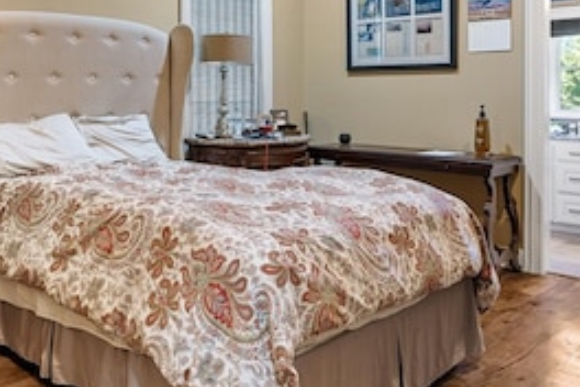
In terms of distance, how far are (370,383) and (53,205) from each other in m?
1.36

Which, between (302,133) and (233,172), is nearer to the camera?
(233,172)

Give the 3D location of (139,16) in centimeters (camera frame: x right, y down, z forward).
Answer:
(-101, -119, 426)

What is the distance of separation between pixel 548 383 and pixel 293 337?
1584 millimetres

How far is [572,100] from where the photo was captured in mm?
6727

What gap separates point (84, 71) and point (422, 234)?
7.08 feet

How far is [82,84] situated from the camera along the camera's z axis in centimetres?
373

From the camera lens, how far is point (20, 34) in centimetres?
335

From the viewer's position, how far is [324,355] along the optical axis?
2282mm

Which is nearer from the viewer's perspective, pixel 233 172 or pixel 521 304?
pixel 233 172

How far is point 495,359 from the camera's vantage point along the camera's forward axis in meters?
3.37

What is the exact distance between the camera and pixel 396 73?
17.5 ft

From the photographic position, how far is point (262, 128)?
4873mm

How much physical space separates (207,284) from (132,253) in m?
0.39

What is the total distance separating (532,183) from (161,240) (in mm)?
3285

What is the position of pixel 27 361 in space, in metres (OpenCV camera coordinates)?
(-1.17, 0.75, 2.90)

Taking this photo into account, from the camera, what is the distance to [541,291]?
4523 mm

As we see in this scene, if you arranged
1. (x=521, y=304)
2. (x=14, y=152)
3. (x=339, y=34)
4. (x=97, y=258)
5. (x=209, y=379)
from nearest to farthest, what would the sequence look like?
(x=209, y=379)
(x=97, y=258)
(x=14, y=152)
(x=521, y=304)
(x=339, y=34)

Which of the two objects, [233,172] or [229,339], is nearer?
[229,339]

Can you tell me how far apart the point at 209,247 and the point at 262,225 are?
21cm

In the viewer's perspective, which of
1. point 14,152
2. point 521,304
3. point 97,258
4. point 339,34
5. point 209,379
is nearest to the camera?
point 209,379

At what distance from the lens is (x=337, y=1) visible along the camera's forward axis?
5.52m

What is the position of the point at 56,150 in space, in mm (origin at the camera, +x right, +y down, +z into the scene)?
(-1190, -209, 3224)
